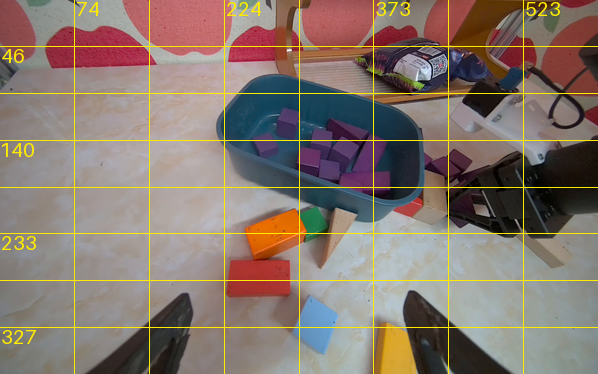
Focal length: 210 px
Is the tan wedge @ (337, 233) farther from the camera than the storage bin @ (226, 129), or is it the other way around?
The storage bin.
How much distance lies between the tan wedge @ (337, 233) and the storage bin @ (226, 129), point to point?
17.4 cm.
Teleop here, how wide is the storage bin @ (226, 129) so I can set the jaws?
15.6 cm.
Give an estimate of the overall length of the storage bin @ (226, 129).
23.4 cm.
